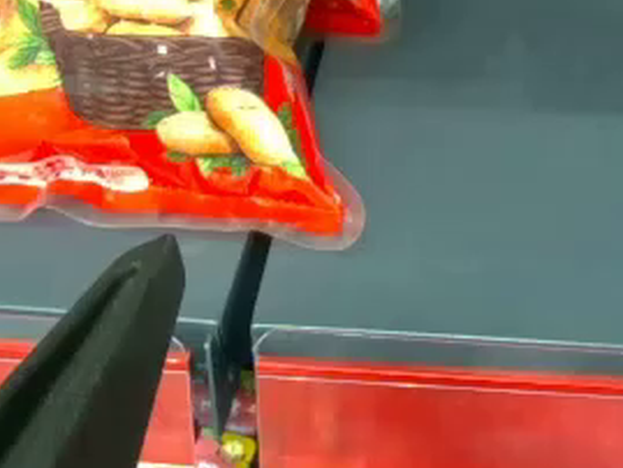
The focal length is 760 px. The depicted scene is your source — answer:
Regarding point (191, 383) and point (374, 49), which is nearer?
point (191, 383)

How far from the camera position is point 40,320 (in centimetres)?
22.6

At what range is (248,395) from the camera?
8.87 inches

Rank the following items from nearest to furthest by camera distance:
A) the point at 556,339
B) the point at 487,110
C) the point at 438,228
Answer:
1. the point at 556,339
2. the point at 438,228
3. the point at 487,110

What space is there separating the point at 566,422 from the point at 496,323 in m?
0.033

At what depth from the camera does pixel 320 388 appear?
0.208 m

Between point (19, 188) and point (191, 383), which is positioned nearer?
point (191, 383)

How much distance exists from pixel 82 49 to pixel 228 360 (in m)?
0.101

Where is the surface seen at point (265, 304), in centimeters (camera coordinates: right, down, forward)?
(-1.2, 2.1, 22.2)

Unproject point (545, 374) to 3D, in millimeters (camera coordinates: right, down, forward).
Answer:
(63, 38, 199)

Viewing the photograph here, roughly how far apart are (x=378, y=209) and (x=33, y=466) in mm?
177

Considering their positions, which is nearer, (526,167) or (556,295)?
(556,295)

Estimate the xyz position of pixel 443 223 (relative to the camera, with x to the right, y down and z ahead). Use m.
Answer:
(0.043, -0.003, 0.244)

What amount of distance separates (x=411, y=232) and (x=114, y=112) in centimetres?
9.7

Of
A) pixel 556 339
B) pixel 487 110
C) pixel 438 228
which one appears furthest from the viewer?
pixel 487 110

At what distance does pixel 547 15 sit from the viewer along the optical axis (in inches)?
13.39

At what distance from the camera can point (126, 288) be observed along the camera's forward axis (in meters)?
0.117

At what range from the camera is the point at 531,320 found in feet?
0.687

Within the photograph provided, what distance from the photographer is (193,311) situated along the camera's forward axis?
22.5 centimetres

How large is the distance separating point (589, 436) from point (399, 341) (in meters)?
0.058

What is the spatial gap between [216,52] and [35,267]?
83 mm

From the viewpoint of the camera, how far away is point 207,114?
24.2 cm

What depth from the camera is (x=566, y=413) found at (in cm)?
19.7
